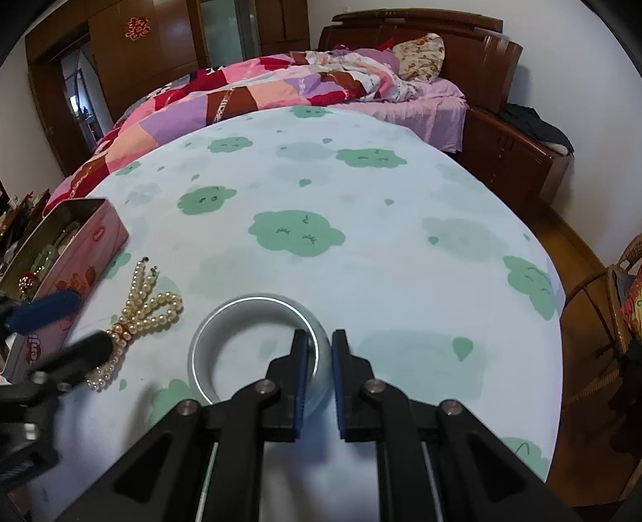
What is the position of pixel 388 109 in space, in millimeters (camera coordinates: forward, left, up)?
(885, -280, 628)

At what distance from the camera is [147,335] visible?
13.1 centimetres

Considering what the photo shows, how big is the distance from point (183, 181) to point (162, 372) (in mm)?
215

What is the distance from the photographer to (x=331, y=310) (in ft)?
0.447

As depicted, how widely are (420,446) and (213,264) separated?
161mm

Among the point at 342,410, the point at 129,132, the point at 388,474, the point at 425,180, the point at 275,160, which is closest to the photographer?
the point at 388,474

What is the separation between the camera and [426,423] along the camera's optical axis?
0.203ft

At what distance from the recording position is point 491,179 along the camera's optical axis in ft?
3.403

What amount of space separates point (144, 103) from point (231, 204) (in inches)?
43.88

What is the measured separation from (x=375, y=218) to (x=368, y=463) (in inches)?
6.10

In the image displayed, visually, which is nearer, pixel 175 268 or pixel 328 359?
pixel 328 359

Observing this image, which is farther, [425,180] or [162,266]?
[425,180]

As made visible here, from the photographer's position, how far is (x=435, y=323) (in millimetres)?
122

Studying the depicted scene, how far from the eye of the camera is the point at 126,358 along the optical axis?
0.391 ft

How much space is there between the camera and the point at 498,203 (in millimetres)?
184

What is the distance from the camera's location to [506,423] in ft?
0.254

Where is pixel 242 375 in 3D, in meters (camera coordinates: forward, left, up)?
(0.115, 0.040, -0.057)

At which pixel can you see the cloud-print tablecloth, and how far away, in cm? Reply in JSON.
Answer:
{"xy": [365, 255], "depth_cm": 15.9}
